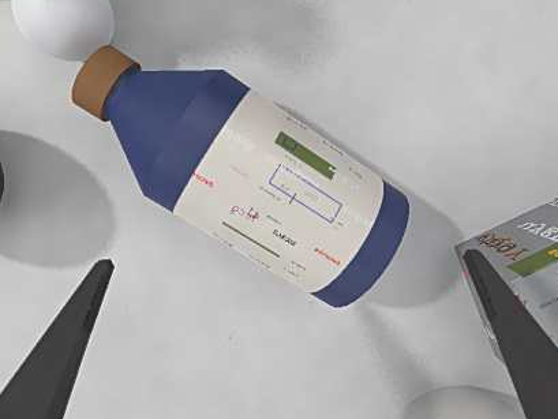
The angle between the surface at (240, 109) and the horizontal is 44°.
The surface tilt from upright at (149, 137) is 53°.
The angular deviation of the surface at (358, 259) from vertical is 87°.
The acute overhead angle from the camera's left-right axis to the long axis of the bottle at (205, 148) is 33°.
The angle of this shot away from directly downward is 13°.
